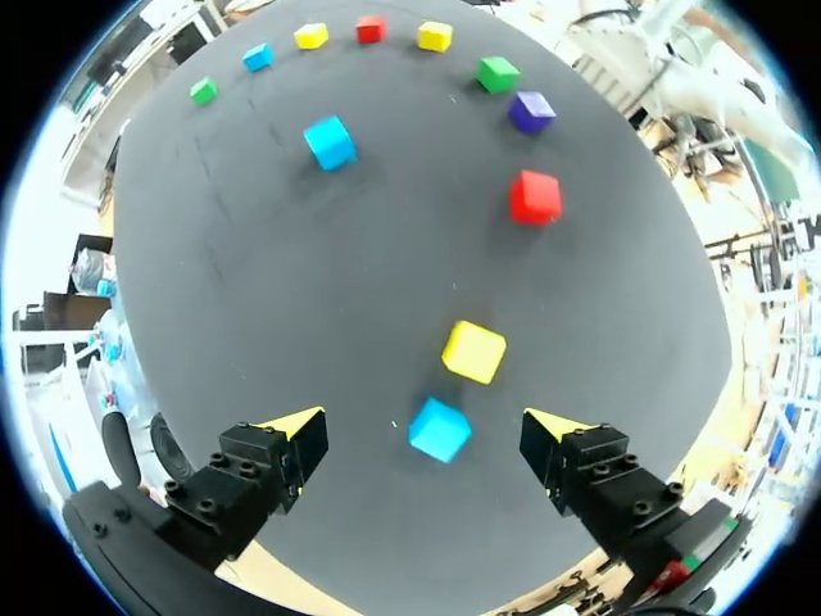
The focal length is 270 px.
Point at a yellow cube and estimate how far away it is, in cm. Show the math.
Position in the image: (475, 349)
Endpoints: (464, 375), (483, 329)
Size in the image = √((483 − 464)² + (375 − 329)²) = 50 px
Actual size ≈ 3.1 cm
Depth = focal length × actual size ÷ size in the image = 270 × 3.1 ÷ 50 = 16.7 cm
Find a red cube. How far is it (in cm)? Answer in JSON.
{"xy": [534, 191], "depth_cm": 16.9}
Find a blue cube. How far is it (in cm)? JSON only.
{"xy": [329, 140], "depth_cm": 16.7}
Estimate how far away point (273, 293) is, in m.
0.192
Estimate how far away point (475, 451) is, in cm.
19.2
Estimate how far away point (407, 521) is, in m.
0.188
